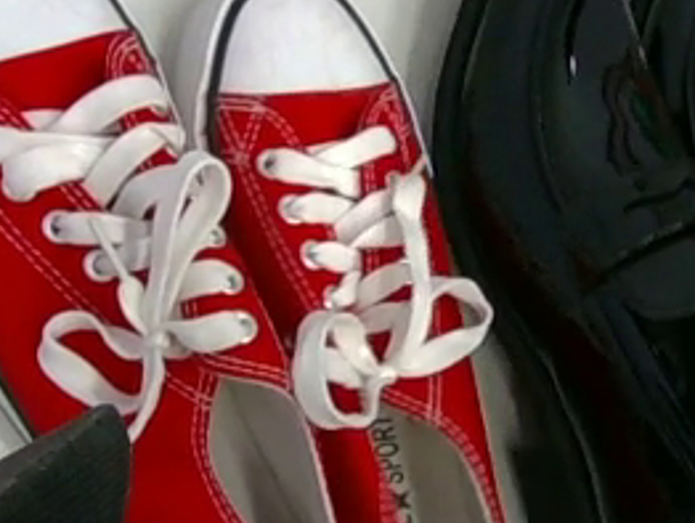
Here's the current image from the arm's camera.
[INFO] the spot at (22,388) observed depth (cm): 31
[INFO] camera range to the spot at (444,242) (cm): 38
[INFO] distance camera to the spot at (25,434) (cm): 32
[INFO] the spot at (46,94) observed depth (cm): 31
[INFO] lens-to-spot at (269,492) distance (cm): 31
